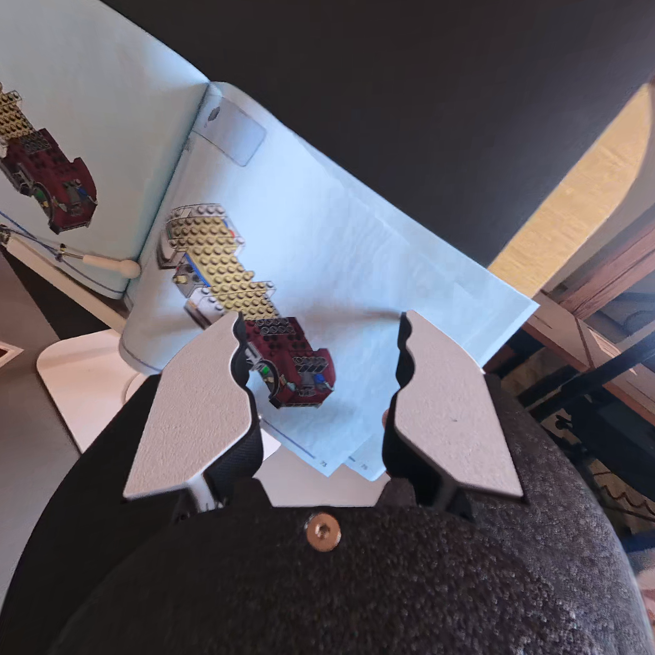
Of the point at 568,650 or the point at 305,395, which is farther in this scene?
the point at 305,395

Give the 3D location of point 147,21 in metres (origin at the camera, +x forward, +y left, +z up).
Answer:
(0.140, 0.087, 0.148)

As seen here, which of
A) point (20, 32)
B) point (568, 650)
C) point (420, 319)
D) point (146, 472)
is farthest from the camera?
point (20, 32)

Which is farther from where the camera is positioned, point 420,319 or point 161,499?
point 420,319

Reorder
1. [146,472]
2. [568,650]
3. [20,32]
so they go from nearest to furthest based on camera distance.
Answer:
[568,650]
[146,472]
[20,32]

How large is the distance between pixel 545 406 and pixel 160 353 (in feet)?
4.462

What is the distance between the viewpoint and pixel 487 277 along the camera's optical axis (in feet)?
0.436

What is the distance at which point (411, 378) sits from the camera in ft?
0.308

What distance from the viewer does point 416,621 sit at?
1.57 inches

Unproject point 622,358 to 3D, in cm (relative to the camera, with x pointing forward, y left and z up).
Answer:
(92.4, -93.3, -9.9)

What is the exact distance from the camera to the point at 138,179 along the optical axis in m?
0.147

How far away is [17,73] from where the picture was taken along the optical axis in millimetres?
145

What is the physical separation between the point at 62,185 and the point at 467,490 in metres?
0.228

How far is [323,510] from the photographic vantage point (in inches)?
2.05

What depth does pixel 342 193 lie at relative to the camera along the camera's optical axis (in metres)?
0.129

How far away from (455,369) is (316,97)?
0.130 meters

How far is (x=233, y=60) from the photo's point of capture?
135mm

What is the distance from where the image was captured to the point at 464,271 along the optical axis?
0.134 metres

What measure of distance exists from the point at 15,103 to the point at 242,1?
13.0 cm

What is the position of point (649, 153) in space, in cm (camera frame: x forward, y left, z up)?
(446.5, -487.3, 263.3)

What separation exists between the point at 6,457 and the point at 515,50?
39.9cm

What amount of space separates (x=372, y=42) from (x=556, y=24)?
0.068 metres
